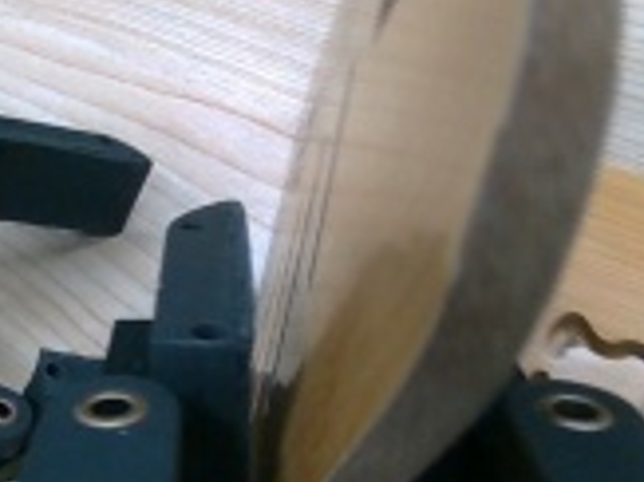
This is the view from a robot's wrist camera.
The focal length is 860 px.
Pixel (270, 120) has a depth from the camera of 22.4 centimeters.
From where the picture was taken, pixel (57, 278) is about 20.1 centimeters away.
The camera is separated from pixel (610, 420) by 7.6 centimeters.
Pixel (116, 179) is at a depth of 19.6 centimeters.
